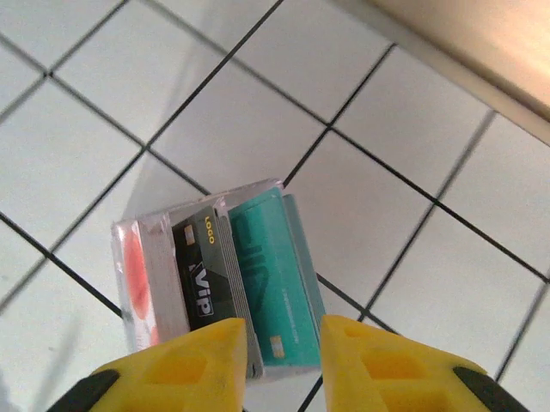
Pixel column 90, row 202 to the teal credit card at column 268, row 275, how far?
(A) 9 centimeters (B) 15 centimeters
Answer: B
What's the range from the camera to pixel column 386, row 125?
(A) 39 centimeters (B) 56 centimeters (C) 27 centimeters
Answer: C
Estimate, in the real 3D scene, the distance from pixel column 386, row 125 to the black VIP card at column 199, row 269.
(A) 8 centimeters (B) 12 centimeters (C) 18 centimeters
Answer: C
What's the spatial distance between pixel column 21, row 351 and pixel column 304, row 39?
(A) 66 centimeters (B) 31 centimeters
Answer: B
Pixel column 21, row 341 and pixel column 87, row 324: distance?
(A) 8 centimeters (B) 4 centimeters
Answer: B
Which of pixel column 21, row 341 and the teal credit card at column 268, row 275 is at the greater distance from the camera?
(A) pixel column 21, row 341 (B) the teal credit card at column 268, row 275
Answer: A
